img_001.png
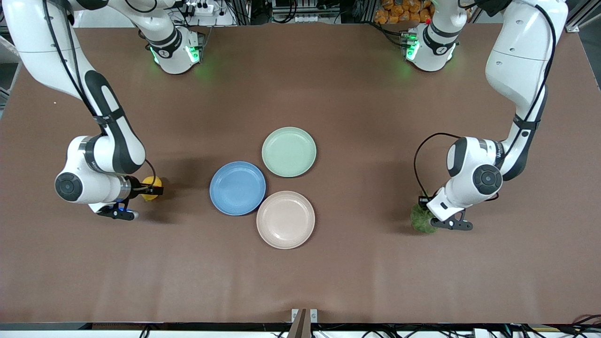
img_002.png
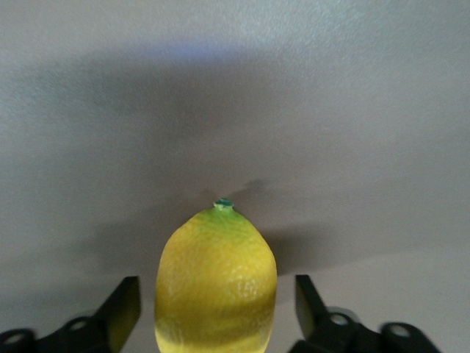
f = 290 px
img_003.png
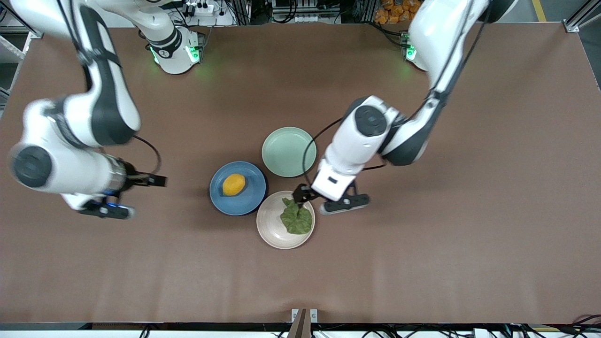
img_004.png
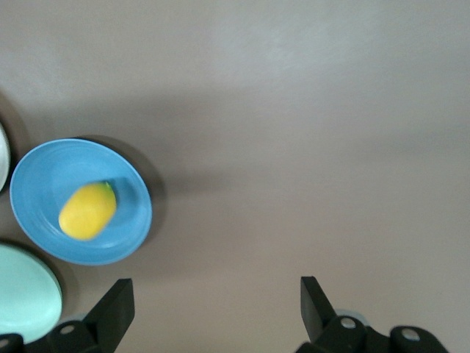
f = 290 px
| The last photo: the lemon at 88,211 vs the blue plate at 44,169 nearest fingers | The lemon. |
